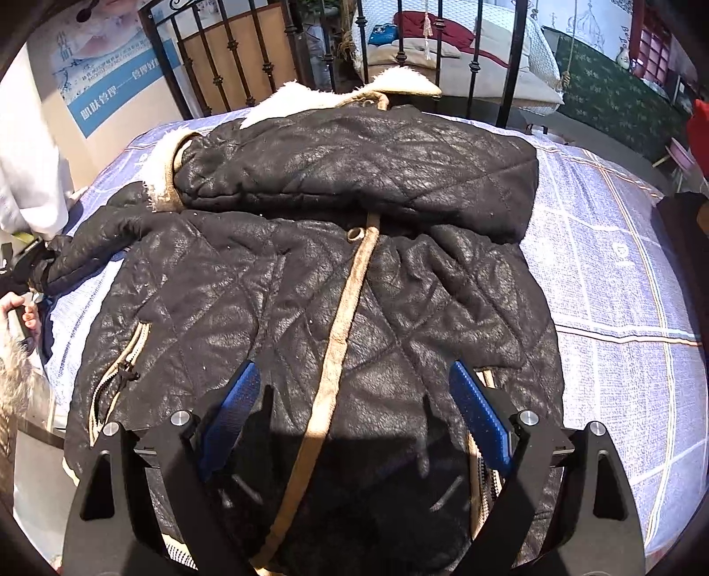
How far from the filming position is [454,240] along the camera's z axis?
172 mm

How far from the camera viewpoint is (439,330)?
0.151 m

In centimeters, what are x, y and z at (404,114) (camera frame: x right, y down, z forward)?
(4.4, -14.7, 19.7)

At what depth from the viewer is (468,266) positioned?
0.165 m

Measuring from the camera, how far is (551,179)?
0.271 meters

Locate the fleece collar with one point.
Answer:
(314,100)

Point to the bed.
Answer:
(621,288)

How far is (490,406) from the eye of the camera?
0.077m

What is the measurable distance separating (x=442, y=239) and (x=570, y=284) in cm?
15.0

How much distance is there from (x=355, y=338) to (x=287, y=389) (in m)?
0.048

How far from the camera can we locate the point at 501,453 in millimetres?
60

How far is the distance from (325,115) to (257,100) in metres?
0.883

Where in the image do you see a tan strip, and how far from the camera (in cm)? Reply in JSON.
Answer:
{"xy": [341, 336], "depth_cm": 15.1}

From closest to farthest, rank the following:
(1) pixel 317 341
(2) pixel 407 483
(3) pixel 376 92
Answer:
(2) pixel 407 483 < (1) pixel 317 341 < (3) pixel 376 92

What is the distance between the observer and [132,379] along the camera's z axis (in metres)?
0.143

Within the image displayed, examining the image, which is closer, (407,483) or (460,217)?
(407,483)

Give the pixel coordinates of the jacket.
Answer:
[309, 275]

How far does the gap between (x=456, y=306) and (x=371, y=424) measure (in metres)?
0.087

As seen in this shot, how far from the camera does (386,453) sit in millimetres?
121

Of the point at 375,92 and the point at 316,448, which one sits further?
the point at 375,92

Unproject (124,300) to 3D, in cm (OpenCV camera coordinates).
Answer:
(-20.5, 1.3, 18.0)
